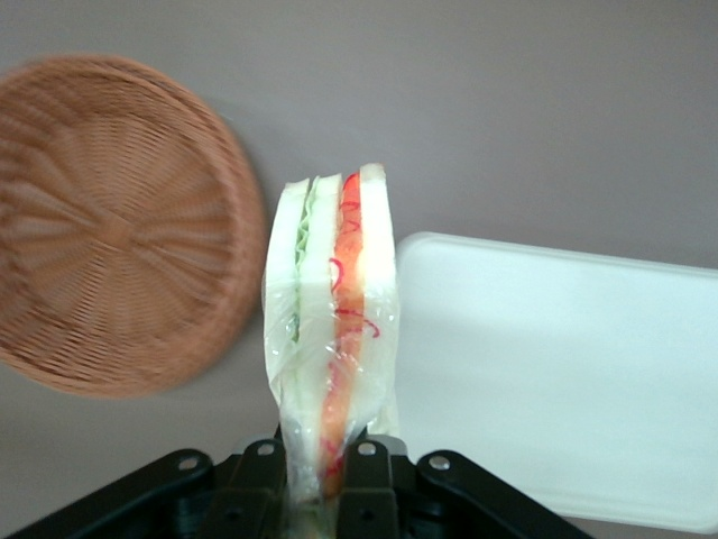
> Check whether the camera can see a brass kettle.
No.
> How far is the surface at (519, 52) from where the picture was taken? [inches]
15.8 inches.
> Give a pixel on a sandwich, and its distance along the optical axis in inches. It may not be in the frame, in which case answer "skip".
(332, 326), 5.7 inches
